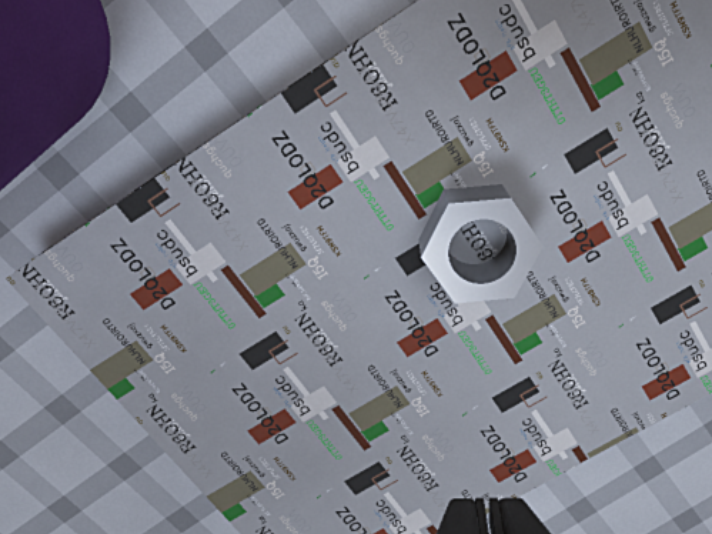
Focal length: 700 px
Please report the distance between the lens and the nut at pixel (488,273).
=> Roughly 17.4 centimetres from the viewpoint.
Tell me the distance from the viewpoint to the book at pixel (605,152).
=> Depth: 16.9 centimetres.
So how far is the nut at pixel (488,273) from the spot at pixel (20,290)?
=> I'd say 12.1 centimetres.
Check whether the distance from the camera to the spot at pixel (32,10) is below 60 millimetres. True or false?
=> False.
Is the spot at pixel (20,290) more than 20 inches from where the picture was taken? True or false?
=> False.
